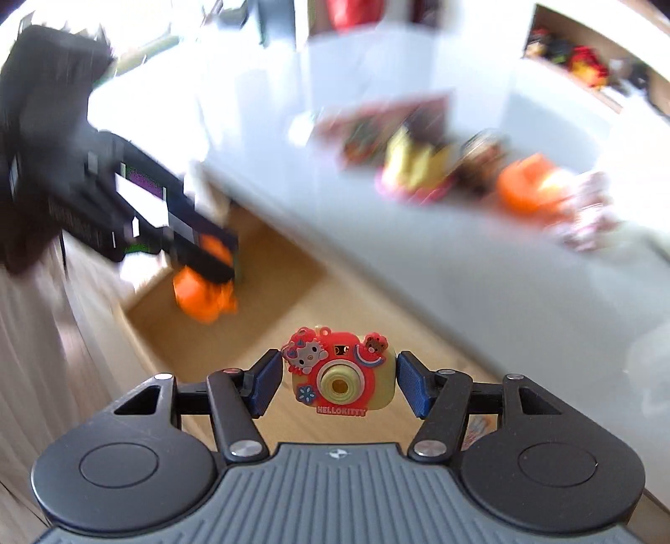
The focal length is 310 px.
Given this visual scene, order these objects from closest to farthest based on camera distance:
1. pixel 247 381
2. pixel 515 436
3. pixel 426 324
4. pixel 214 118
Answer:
pixel 515 436 < pixel 247 381 < pixel 426 324 < pixel 214 118

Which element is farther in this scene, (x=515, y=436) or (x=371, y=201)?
(x=371, y=201)

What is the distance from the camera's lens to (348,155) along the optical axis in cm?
26.0

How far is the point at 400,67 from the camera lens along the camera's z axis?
371mm

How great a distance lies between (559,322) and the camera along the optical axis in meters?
0.19

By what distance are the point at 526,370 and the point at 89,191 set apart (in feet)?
0.96

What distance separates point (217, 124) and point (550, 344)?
0.37m

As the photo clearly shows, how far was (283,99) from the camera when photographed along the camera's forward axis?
0.31m

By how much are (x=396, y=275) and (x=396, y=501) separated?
168 mm

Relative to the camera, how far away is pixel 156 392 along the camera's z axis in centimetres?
7.9

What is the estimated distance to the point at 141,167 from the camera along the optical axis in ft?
0.55

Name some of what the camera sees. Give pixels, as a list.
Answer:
- open wooden drawer (292, 292)

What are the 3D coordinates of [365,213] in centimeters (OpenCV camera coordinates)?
(1.8, -6.2, 22.7)

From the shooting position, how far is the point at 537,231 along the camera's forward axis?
0.23m

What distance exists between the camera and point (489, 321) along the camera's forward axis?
0.19 meters

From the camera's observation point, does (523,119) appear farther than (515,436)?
Yes

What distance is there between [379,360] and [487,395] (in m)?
0.05

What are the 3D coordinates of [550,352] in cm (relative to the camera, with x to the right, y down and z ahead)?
(14.3, 3.8, 17.9)
